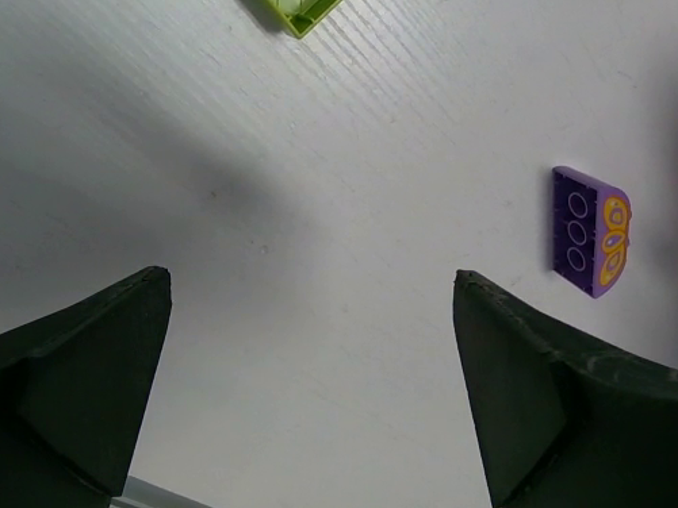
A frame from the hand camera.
Which direction, left or right, in the camera's frame, would you tell someone to slide the gripper so it sits level with the purple brick at (592,231) side to side?
Answer:
Right
Sweeping sideways from the photo's centre, which direction gets you to the edge without ever passing the purple brick at (592,231), right or left?
Answer:
Left
